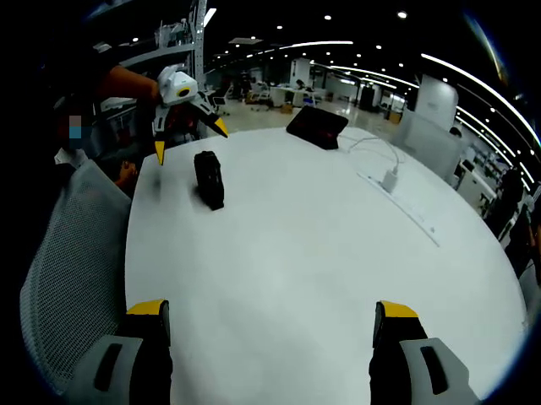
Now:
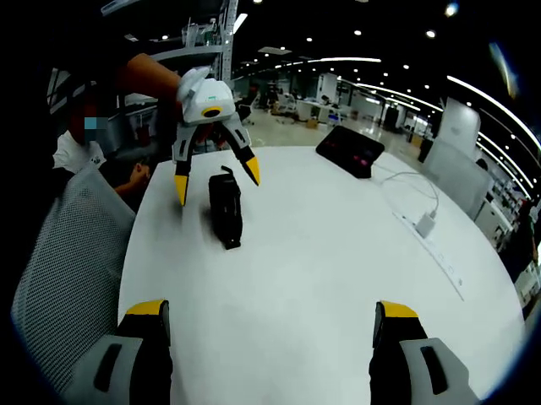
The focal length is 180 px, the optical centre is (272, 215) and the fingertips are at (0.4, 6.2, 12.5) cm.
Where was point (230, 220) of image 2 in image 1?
[214, 187]
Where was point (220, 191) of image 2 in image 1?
[203, 165]
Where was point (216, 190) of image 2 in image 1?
[200, 164]
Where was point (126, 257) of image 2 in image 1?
[127, 240]
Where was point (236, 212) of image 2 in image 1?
[218, 179]
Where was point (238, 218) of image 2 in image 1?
[220, 185]
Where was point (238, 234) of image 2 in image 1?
[221, 198]
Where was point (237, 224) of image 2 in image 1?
[220, 189]
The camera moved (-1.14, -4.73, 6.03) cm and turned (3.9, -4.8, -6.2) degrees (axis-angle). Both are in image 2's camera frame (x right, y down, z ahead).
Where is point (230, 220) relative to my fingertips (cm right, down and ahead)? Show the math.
In image 1: (214, 187)
Lens distortion: too large to triangulate
Depth by eye ≈ 26.2 cm
Right of the camera = (x - centre x) · depth / focal length = (230 - 272) · 26.2 / 180 = -6.1 cm
Down from the camera = (y - centre y) · depth / focal length = (220 - 215) · 26.2 / 180 = 0.7 cm
Offset = (right, down, depth) - fingertips = (-6.1, 0.7, 26.2) - (0.4, 6.2, 12.5) = (-6.5, -5.5, 13.7) cm
Between the fingers? no
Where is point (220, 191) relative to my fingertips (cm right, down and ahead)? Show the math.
In image 1: (203, 165)
Lens distortion: too large to triangulate
Depth by eye ≈ 25.1 cm
Right of the camera ≈ -7.6 cm
Down from the camera ≈ -3.4 cm
Offset = (right, down, depth) - fingertips = (-7.6, -3.4, 25.1) - (0.4, 6.2, 12.5) = (-8.0, -9.6, 12.6) cm
Between the fingers? no
